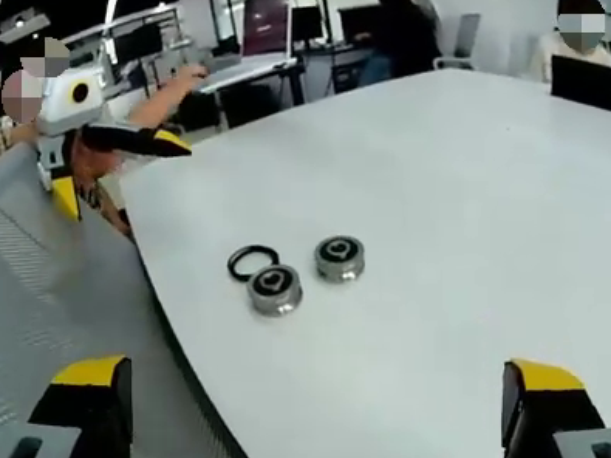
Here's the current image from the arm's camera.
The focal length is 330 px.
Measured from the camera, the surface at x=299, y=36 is 99.0 in away.
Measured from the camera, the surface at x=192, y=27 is 169.3 in away.
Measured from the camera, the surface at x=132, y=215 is 16.8 in away.
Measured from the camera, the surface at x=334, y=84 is 83.1 in away.
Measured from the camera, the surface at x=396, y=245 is 11.5 in away.
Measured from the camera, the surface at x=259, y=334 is 9.2 in away.
